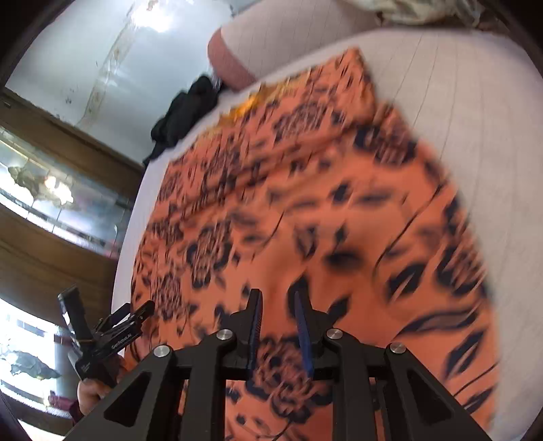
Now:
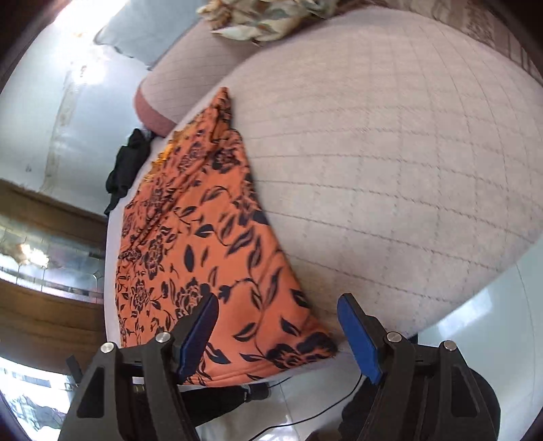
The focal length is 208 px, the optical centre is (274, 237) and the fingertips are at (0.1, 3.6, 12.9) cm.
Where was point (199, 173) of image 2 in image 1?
[327, 150]
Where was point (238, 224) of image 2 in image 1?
[433, 286]
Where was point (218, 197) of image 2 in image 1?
[379, 208]
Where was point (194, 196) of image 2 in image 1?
[317, 187]
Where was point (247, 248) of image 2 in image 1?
[448, 339]
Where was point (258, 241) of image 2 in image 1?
[479, 336]
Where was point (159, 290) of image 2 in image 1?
[209, 316]
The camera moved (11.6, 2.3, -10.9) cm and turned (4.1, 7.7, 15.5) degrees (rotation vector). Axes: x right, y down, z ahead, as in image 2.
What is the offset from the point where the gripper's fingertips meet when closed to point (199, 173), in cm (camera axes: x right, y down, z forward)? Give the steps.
Same point in image 1: (327, 150)
Lens distortion: too large to triangulate
Estimated depth ≈ 29.2 cm
Right of the camera ≈ -11.6 cm
Down from the camera ≈ -9.7 cm
From the fingertips = (right, down, depth) − fingertips = (-11.6, -9.7, 29.2) − (0.1, 3.6, 12.9) = (-11.7, -13.3, 16.3) cm
Between the fingers? no
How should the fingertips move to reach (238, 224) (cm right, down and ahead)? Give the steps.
Same point in image 1: (433, 286)
Lens distortion: too large to triangulate
Estimated depth ≈ 20.6 cm
Right of the camera = (x − centre x) × depth ÷ focal length = (238 − 274) × 20.6 ÷ 208 = -3.6 cm
Down from the camera = (y − centre y) × depth ÷ focal length = (224 − 237) × 20.6 ÷ 208 = -1.3 cm
From the fingertips = (right, down, depth) − fingertips = (-3.6, -1.3, 20.6) − (0.1, 3.6, 12.9) = (-3.7, -4.9, 7.7) cm
Between the fingers? no
